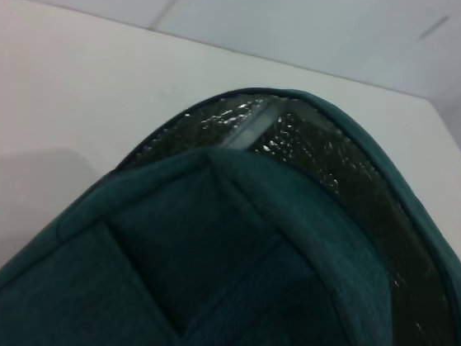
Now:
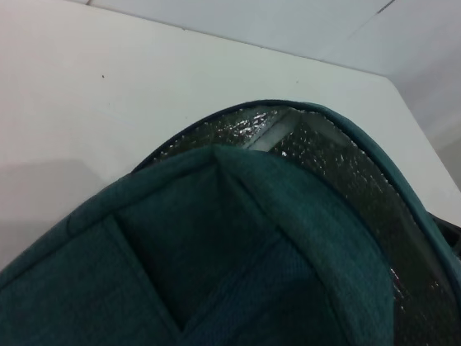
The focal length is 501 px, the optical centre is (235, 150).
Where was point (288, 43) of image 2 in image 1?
[331, 65]
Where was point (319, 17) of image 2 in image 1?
[362, 41]
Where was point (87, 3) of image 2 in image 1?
[150, 29]
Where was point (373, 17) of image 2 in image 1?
[416, 42]
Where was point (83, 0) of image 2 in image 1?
[145, 25]
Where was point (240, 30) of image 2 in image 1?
[286, 53]
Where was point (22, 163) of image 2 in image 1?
[95, 172]
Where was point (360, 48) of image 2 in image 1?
[402, 71]
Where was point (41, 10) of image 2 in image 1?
[110, 34]
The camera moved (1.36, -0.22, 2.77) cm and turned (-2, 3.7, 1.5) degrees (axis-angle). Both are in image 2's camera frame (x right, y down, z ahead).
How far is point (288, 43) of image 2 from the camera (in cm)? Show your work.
Same point in image 1: (331, 65)
Lens distortion: small
Without the rotation = (331, 65) rotated by (2, -3.7, -1.5) degrees = (296, 46)
Disparity in x = 296 - 288 = 8 px, too small to triangulate
Estimated depth ≈ 63.4 cm
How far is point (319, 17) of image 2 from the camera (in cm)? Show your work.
Same point in image 1: (362, 41)
Lens distortion: small
Without the rotation = (362, 41) rotated by (2, -3.7, -1.5) degrees = (326, 21)
Disparity in x = 326 - 319 = 7 px, too small to triangulate
Estimated depth ≈ 60.7 cm
